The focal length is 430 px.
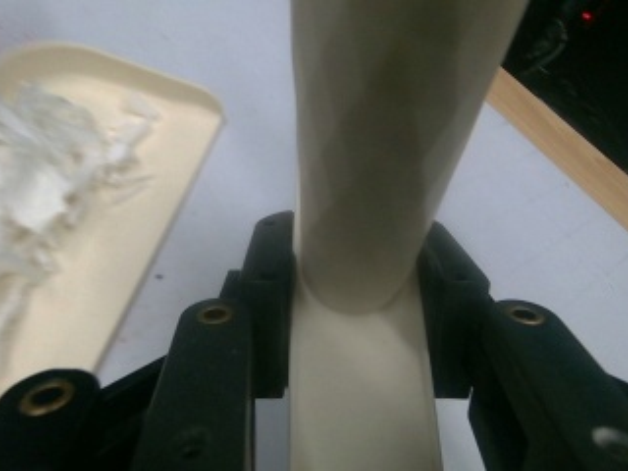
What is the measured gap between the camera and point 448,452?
0.17m

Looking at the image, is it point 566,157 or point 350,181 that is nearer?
point 350,181

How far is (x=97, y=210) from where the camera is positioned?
18.8 cm

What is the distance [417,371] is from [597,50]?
193.2 centimetres

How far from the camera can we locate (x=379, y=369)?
0.260 ft

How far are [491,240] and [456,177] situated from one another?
4.7 cm

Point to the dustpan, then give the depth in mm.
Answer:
(140, 197), 198 mm

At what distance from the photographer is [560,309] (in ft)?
0.74

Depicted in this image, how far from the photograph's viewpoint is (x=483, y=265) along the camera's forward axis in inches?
9.03

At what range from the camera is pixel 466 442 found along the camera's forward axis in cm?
17.2

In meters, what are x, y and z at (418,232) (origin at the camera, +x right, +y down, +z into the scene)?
(0.019, -0.001, 0.076)

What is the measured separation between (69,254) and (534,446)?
6.96 inches

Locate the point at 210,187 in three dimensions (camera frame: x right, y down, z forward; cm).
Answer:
(-5.1, -2.4, 21.2)

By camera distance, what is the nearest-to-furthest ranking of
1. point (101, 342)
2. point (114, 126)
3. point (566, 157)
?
point (101, 342) → point (114, 126) → point (566, 157)

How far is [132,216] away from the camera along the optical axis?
0.19 m

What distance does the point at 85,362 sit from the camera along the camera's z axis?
0.501 feet

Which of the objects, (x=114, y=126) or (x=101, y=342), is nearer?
(x=101, y=342)

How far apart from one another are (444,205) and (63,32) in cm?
24.5
